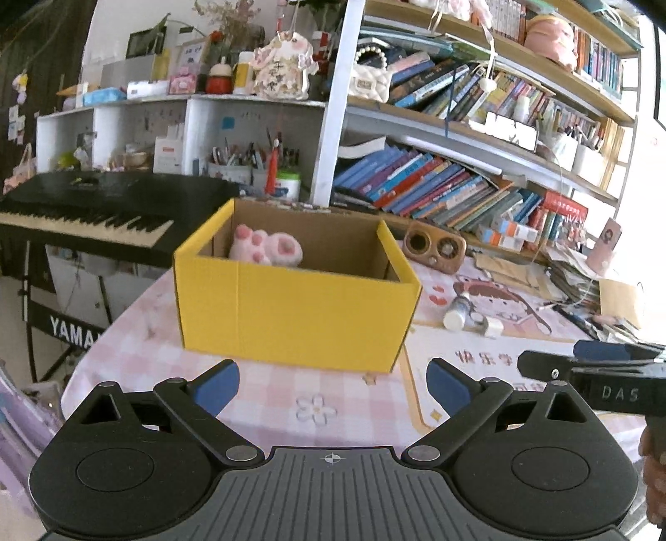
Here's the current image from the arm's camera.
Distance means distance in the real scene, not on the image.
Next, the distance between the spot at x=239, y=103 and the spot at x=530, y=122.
Just about 927 millimetres.

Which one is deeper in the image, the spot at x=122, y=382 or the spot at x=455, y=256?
I'd go with the spot at x=455, y=256.

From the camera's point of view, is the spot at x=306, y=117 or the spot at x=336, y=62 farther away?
The spot at x=306, y=117 is further.

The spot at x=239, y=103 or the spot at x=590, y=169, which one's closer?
The closer one is the spot at x=590, y=169.

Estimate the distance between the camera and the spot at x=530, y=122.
It's about 667 millimetres away.

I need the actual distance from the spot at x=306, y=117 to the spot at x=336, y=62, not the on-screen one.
Roughly 337 millimetres in a straight line.

